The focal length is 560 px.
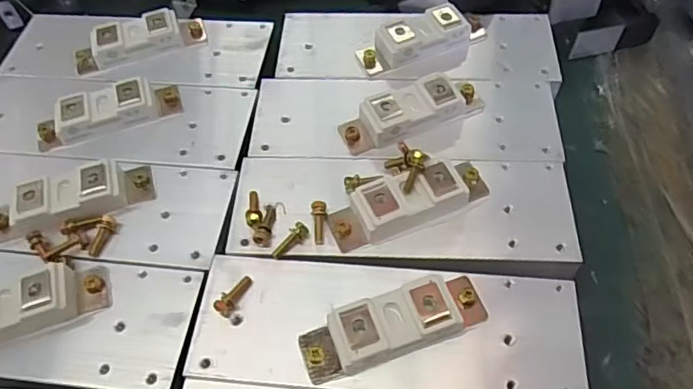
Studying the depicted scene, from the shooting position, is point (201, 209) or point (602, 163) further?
point (602, 163)

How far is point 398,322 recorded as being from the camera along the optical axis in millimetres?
260

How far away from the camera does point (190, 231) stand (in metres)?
0.310

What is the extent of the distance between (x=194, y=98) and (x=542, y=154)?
221 mm

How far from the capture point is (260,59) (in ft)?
1.258

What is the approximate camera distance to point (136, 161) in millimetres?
333

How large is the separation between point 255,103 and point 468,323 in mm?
192

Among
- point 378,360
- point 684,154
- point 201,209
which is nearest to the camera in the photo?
point 378,360

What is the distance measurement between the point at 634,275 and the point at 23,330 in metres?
0.335

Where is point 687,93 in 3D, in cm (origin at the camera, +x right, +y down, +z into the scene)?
(25.0, -7.4, 41.0)

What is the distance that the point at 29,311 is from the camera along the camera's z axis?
0.885ft

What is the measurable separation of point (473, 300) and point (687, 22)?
12.84 inches

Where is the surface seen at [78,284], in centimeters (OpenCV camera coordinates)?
(-14.1, 4.7, 29.3)

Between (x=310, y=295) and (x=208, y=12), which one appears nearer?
(x=310, y=295)

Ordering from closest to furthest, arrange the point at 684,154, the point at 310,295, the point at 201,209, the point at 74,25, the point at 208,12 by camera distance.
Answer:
the point at 310,295 → the point at 201,209 → the point at 684,154 → the point at 74,25 → the point at 208,12

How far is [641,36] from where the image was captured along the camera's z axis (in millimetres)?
431

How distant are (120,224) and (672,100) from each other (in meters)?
0.385

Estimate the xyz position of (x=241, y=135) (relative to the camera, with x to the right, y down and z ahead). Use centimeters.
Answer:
(-6.5, -3.7, 34.7)

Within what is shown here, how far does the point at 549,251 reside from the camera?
29.4cm

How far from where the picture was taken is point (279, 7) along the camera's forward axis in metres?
0.493

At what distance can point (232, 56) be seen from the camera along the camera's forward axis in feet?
1.271

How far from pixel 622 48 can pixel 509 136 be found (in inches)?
6.59

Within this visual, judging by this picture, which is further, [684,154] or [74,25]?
[74,25]
